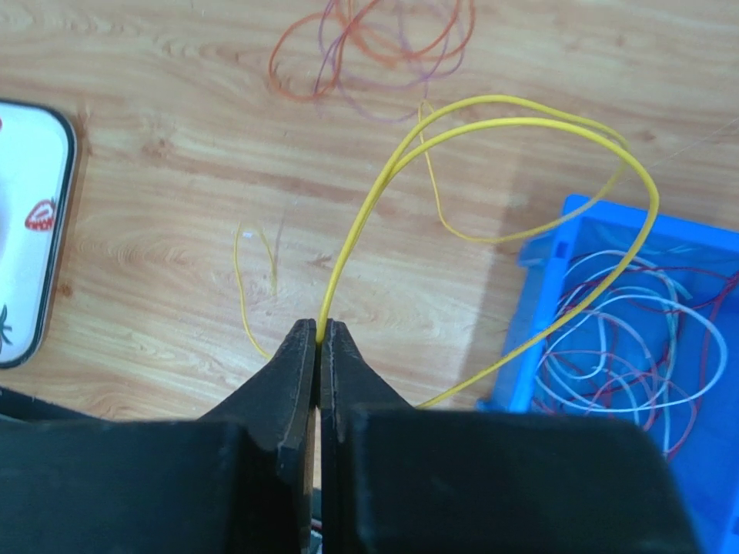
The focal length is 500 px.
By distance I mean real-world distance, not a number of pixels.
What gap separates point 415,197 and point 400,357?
0.143 meters

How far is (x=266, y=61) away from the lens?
457mm

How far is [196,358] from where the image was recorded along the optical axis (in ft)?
1.510

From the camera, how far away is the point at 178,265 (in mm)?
462

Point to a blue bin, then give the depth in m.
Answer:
[548,248], 0.339 m

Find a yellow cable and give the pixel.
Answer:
(374, 191)

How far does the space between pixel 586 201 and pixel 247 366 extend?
311mm

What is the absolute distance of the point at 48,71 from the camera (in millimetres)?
472

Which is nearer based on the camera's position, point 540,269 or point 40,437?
point 40,437

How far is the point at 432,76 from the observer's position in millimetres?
447

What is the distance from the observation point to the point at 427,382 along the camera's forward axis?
44.6cm

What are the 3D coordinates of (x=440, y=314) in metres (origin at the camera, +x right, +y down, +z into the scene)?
(0.061, 0.033, 0.446)

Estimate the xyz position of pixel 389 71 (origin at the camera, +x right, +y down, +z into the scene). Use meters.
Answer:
(0.018, -0.185, 0.450)

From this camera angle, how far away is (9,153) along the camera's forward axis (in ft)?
1.542

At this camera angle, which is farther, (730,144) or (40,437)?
(730,144)

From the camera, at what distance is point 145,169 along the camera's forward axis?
46.5cm

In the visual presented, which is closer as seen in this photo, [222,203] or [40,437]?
[40,437]

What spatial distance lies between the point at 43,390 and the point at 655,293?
57.3 centimetres

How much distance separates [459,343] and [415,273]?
0.237 feet
